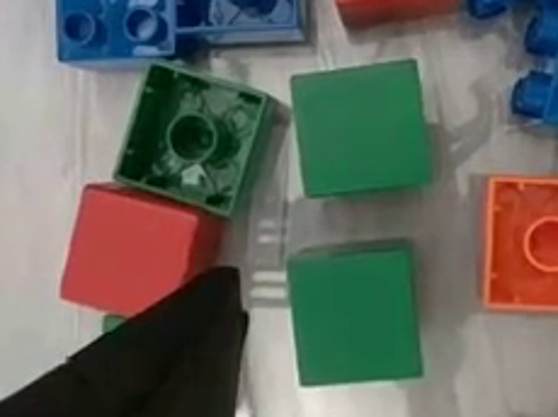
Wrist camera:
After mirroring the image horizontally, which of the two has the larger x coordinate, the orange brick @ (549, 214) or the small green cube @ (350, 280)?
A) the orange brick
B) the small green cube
B
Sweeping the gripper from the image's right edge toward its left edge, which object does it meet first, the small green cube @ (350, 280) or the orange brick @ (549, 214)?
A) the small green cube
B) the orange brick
B
